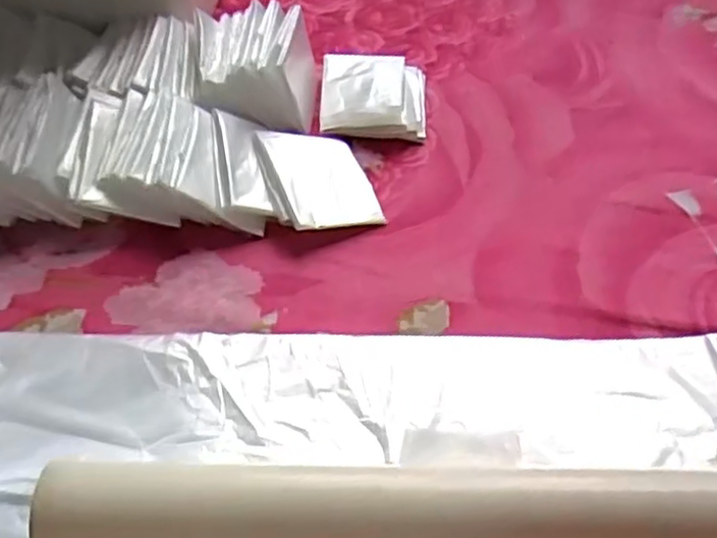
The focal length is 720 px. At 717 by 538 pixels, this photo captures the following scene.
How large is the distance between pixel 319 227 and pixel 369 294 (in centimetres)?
5.6

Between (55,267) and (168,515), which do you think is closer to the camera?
(168,515)

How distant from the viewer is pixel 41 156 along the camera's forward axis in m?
0.432

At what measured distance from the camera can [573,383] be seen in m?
0.386

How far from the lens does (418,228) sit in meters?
0.468

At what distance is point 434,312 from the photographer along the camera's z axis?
0.420 metres

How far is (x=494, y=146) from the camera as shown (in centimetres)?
53.0

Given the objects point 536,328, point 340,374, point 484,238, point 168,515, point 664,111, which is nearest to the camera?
point 168,515

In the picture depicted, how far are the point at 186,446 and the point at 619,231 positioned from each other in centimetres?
30.5

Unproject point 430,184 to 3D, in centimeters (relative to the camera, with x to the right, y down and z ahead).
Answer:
(4.9, -5.8, 49.3)

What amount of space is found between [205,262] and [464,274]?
0.159 metres

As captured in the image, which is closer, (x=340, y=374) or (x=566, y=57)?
(x=340, y=374)

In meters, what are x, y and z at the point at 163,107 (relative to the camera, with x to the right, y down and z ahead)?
(-0.128, -0.106, 0.472)

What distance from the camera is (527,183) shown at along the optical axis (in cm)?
50.5

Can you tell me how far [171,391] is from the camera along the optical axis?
14.46 inches

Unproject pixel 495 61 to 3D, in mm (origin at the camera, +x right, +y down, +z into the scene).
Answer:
(115, -173, 602)

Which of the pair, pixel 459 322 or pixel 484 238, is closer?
pixel 459 322

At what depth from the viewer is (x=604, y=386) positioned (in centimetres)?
38.6

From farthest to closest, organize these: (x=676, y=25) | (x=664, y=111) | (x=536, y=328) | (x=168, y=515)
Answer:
(x=676, y=25), (x=664, y=111), (x=536, y=328), (x=168, y=515)

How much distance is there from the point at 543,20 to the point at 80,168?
16.92 inches

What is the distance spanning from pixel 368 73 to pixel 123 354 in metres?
0.282

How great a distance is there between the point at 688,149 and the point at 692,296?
0.148m

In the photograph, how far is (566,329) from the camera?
1.376 feet
